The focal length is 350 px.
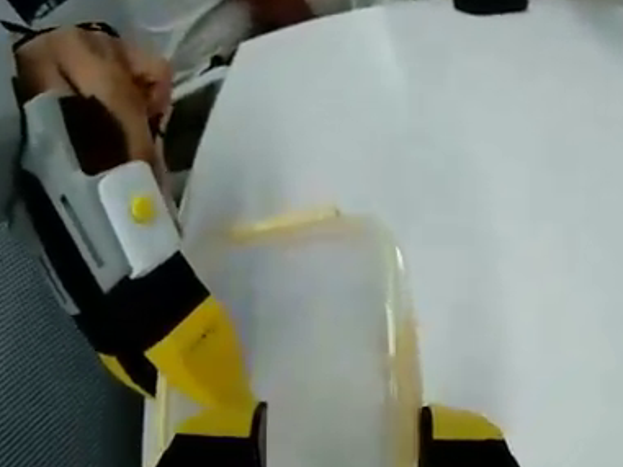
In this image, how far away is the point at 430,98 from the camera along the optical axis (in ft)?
0.896

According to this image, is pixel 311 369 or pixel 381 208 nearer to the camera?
pixel 311 369

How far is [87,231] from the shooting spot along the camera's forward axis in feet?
0.271

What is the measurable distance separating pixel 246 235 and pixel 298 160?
7.7 cm

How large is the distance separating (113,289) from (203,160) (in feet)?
0.871

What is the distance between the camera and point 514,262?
0.603ft

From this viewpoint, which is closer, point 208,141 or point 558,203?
point 558,203

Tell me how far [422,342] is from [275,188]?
0.165 m

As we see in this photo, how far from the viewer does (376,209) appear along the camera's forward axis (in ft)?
0.770

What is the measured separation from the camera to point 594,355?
0.454 ft

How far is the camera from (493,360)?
0.532 feet

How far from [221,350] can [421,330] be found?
4.85 inches

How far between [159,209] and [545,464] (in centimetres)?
21.1

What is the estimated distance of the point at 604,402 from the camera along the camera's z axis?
0.123 meters

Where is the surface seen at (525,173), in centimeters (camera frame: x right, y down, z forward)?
(15.0, -4.5, 20.9)

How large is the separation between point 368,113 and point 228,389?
0.251 m

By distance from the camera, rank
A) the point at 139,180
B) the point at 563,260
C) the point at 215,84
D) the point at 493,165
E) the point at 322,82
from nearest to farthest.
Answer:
the point at 139,180 → the point at 563,260 → the point at 493,165 → the point at 322,82 → the point at 215,84

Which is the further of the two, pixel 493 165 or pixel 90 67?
pixel 493 165

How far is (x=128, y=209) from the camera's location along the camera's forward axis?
0.271 feet

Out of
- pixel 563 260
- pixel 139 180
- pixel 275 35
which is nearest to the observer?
pixel 139 180

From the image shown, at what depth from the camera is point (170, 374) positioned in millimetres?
99

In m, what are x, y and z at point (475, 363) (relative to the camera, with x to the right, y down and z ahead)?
(0.089, 0.071, 0.165)

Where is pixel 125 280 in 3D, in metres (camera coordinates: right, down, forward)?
(-0.053, 0.012, 0.088)
